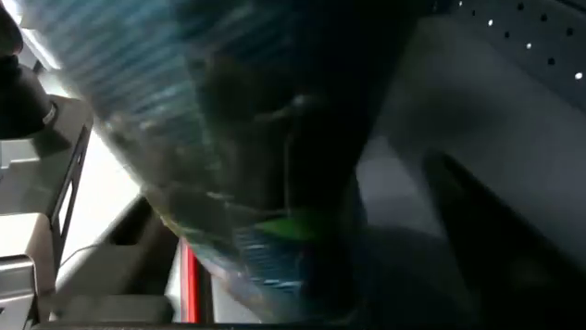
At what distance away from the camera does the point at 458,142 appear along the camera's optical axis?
243mm

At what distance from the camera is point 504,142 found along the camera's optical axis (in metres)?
0.24

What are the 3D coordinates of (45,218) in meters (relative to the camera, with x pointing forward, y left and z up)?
(0.340, 0.281, -0.061)

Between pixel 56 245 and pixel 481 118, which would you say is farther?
pixel 56 245

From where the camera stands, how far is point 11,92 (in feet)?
1.25

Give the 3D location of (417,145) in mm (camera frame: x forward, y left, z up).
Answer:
(249, -102, 16)

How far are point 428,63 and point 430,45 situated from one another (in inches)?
1.38

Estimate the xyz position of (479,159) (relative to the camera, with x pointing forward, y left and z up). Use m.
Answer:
(0.230, -0.142, 0.004)

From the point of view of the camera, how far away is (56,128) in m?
0.43

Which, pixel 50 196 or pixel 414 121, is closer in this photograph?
pixel 414 121

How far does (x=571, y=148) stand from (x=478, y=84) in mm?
95

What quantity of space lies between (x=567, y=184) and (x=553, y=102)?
8.5 centimetres

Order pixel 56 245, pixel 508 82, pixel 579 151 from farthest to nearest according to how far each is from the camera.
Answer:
pixel 56 245
pixel 508 82
pixel 579 151

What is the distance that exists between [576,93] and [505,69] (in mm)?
68

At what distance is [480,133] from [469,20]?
0.15 meters

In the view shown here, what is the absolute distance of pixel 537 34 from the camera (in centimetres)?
25.8

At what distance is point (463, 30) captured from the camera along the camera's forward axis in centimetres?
33.1

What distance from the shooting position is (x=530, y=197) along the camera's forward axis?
20.5 cm

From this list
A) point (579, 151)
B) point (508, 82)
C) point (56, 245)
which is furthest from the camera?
point (56, 245)

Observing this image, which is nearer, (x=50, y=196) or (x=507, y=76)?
(x=507, y=76)

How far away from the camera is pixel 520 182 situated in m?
0.21

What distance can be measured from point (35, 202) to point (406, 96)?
431 millimetres

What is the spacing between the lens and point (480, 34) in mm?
312
